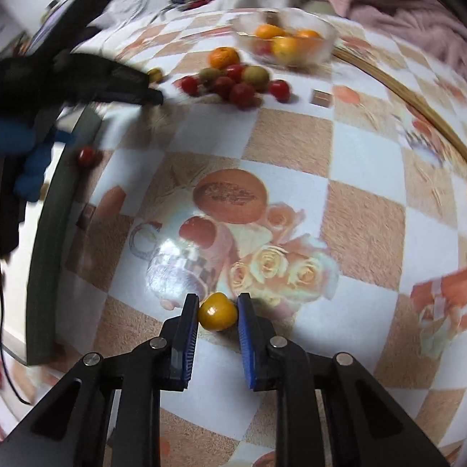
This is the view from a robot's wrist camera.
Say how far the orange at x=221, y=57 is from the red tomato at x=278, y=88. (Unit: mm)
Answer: I get 78 mm.
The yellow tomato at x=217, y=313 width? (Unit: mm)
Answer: Approximately 21 mm.
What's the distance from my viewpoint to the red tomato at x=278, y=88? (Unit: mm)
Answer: About 151 mm from the camera.
